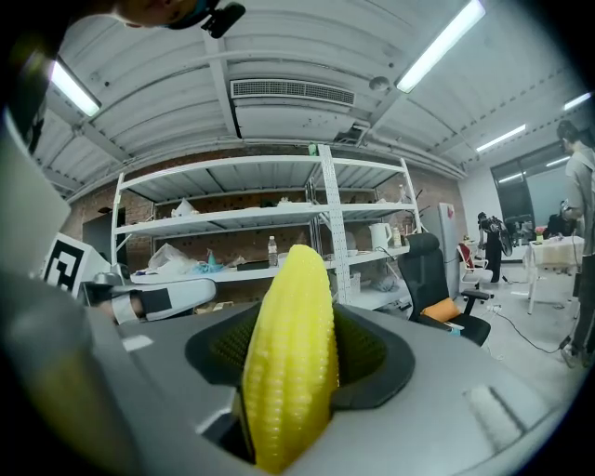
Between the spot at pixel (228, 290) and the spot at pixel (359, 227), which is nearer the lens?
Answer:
The spot at pixel (228, 290).
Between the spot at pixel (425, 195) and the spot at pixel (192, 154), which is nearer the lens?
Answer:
The spot at pixel (192, 154).
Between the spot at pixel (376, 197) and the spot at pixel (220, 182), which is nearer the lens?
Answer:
The spot at pixel (220, 182).
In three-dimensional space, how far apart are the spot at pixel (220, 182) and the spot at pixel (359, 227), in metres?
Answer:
Approximately 1.71 m.
